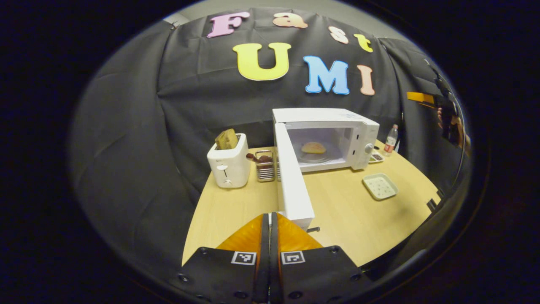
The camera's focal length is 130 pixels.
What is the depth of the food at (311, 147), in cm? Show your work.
Actual span ≈ 12.2 cm
Edges: (301, 147), (325, 147)
Apparent span = 325 - 301 = 24 px
Depth = focal length · actual span / apparent span = 130 · 12.2 / 24 = 66.1 cm
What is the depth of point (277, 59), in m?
0.598
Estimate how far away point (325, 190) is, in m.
0.493
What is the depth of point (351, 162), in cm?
57.2
